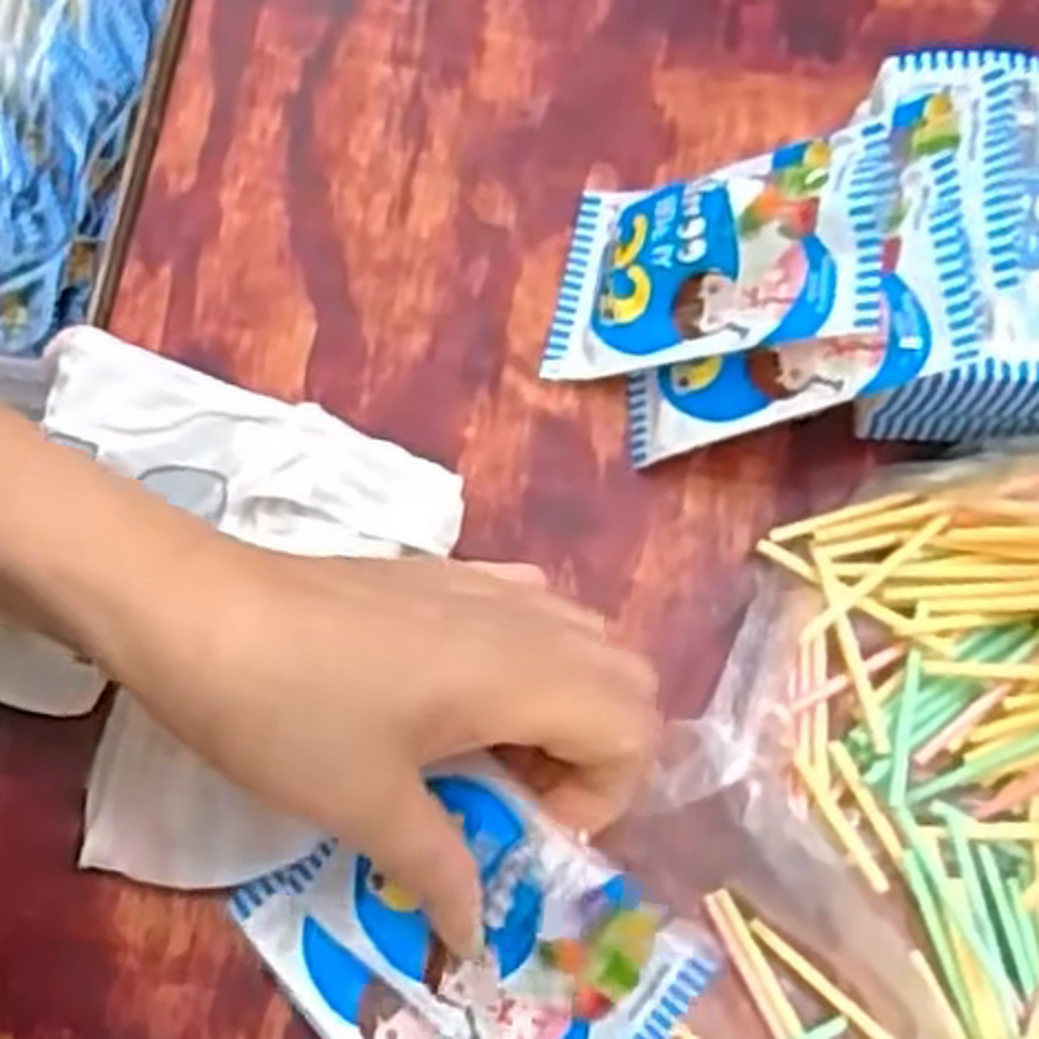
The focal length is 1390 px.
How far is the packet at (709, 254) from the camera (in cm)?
40.3
